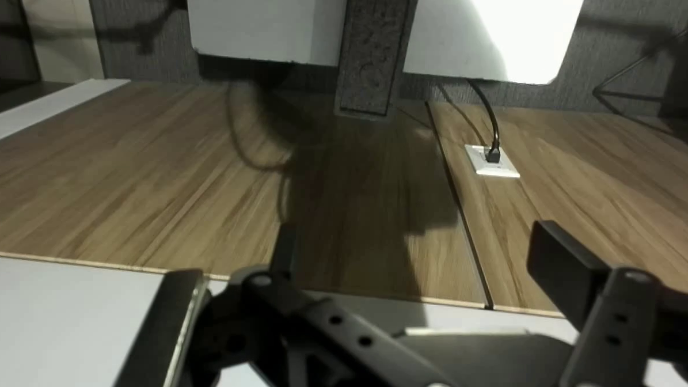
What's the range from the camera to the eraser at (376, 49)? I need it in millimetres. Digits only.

323

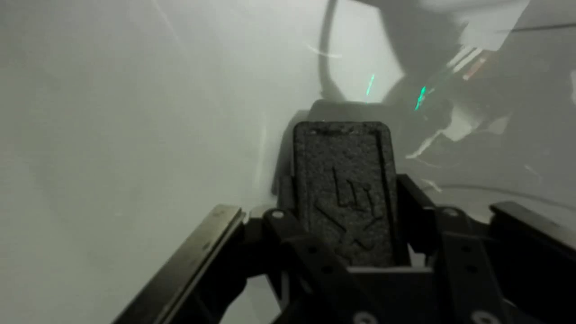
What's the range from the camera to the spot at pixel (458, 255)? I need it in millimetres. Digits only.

93

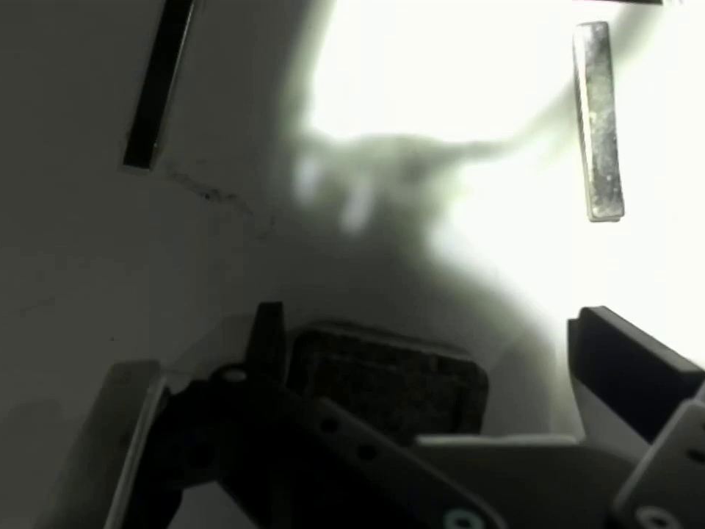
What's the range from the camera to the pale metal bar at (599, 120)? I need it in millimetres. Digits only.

177

